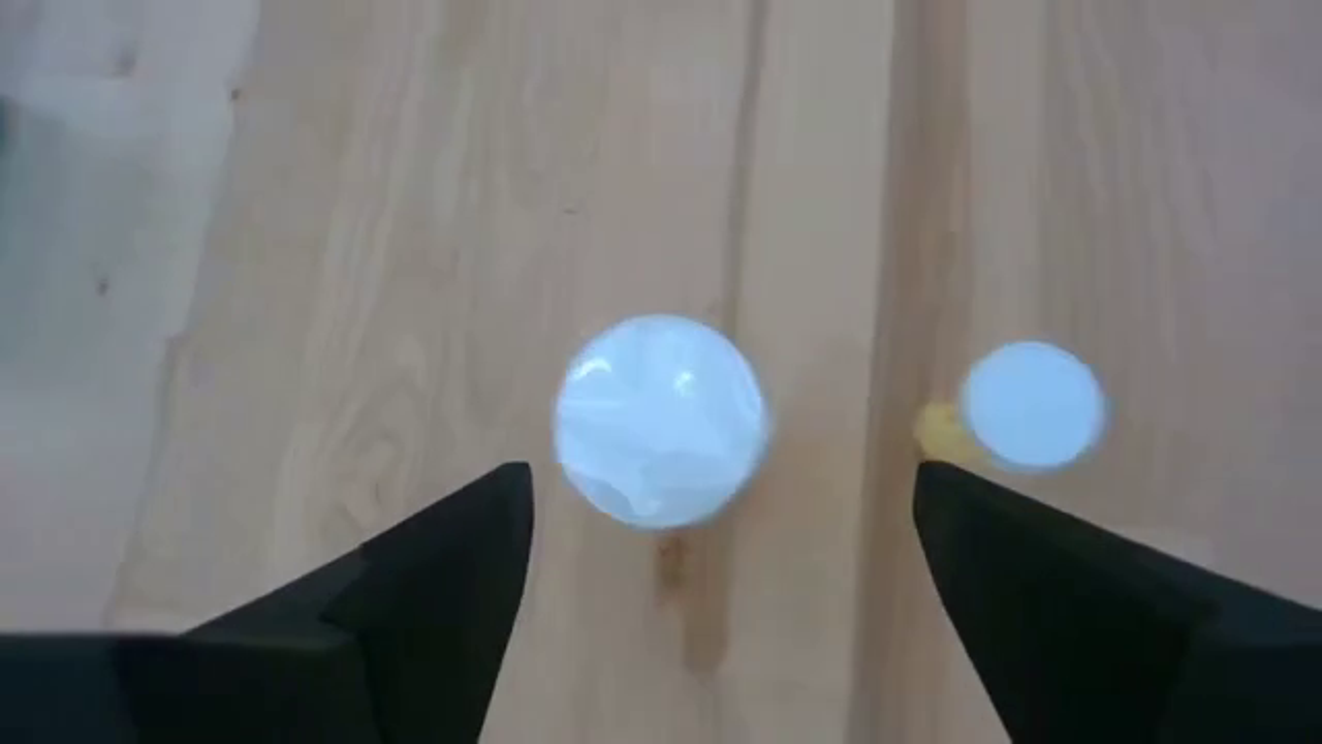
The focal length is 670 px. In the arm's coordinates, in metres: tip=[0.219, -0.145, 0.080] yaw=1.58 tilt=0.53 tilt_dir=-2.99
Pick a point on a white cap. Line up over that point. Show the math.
White cap: at (664, 420)
Spot straight below the gripper: (727, 494)
Error right in the picture ~ -0.013 m
Error up in the picture ~ 0.016 m
Picture right, in the arm's axes = (cos(yaw), sin(yaw)) = (cos(1.58), sin(1.58)) = (-0.009, 1.000)
Picture up, in the arm's axes = (-sin(yaw), cos(yaw)) = (-1.000, -0.009)
Move = error right * picture right + error up * picture up = -0.013 * (-0.009, 1.000) + 0.016 * (-1.000, -0.009) = (-0.016, -0.013) m
Target = tip + move = (0.219, -0.145) + (-0.016, -0.013) = (0.203, -0.158) m
Distance to move = sqrt((-0.016)**2 + (-0.013)**2) = 0.021 m
Lined up before the move (within 0.02 m)? 0.021 >= 0.02, so no
